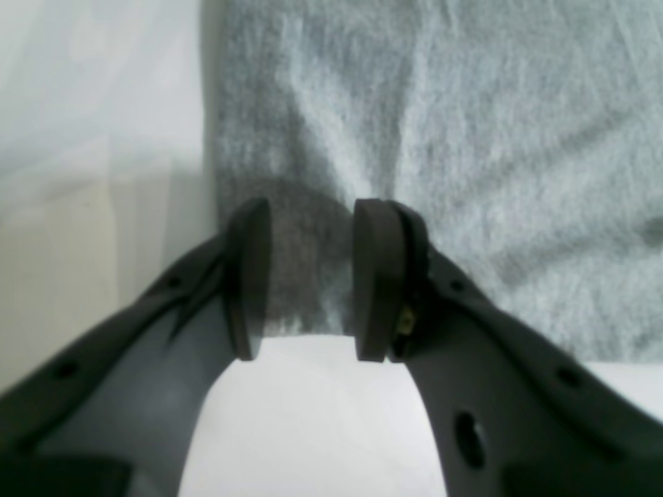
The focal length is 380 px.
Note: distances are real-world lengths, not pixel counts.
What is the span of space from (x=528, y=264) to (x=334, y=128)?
0.339ft

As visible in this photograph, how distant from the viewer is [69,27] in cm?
11.6

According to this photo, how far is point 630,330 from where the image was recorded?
0.597 feet

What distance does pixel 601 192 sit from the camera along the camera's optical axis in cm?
19.3

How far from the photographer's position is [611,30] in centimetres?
21.4

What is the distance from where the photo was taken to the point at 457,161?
0.163m

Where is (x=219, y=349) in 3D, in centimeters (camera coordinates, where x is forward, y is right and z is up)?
(9.2, -2.8, -2.5)

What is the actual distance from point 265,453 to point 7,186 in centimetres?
11.3

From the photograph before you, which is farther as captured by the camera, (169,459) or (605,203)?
(605,203)

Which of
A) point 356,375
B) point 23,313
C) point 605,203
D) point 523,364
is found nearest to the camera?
point 523,364

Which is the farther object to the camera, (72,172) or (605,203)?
(605,203)

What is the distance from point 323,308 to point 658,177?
20.7cm

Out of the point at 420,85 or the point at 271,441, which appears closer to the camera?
the point at 271,441

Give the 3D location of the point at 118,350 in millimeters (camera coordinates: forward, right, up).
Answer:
(61, -36, -17)

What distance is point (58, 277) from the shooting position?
0.352 ft

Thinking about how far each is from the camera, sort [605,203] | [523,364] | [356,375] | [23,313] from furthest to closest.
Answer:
[605,203] → [356,375] → [23,313] → [523,364]

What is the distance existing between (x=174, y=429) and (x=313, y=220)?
0.079 meters

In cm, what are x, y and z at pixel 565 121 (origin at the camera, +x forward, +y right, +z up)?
(19.0, 11.6, 6.3)

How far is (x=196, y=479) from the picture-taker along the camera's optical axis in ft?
0.370

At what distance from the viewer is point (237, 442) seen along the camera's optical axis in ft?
0.387

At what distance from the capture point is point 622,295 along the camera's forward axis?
0.183m

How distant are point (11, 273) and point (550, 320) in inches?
7.85

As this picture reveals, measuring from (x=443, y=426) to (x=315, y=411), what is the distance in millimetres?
54
